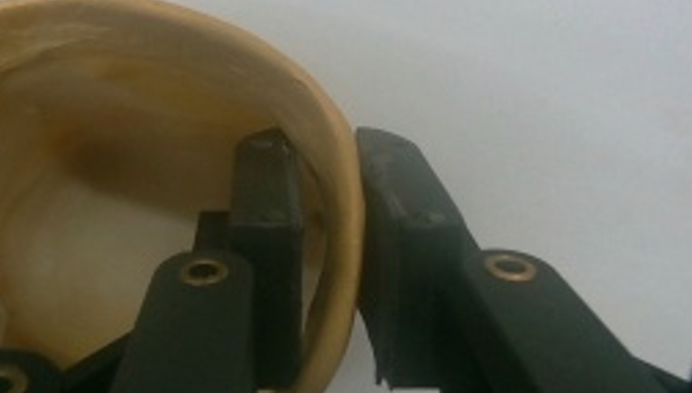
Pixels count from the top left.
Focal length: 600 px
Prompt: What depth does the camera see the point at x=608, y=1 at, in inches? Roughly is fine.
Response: 7 inches

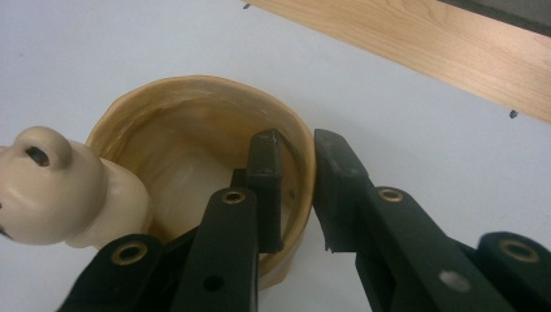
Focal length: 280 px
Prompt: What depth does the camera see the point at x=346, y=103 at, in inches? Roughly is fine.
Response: 7 inches

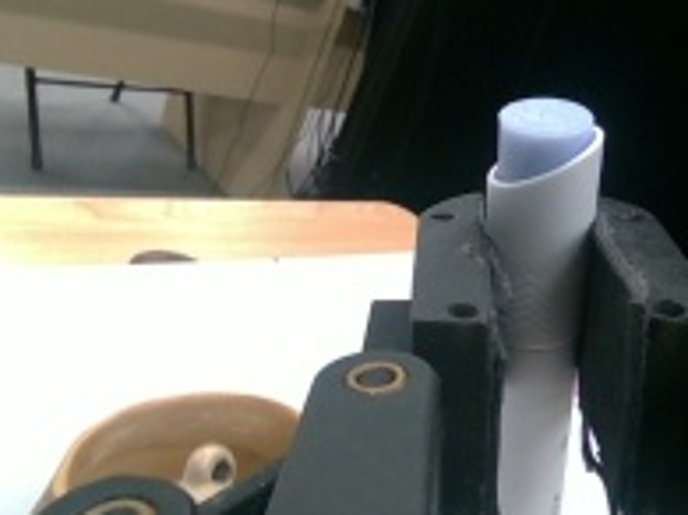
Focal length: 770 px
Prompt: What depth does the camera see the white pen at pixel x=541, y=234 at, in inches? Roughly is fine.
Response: 4 inches

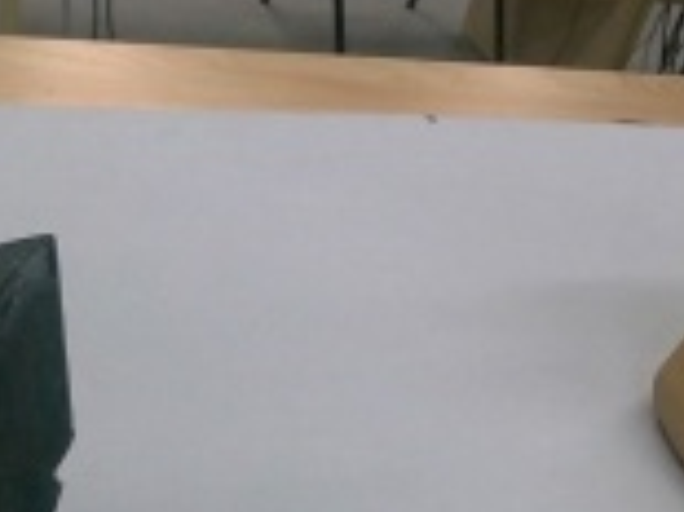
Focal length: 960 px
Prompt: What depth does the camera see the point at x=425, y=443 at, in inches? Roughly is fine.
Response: 11 inches

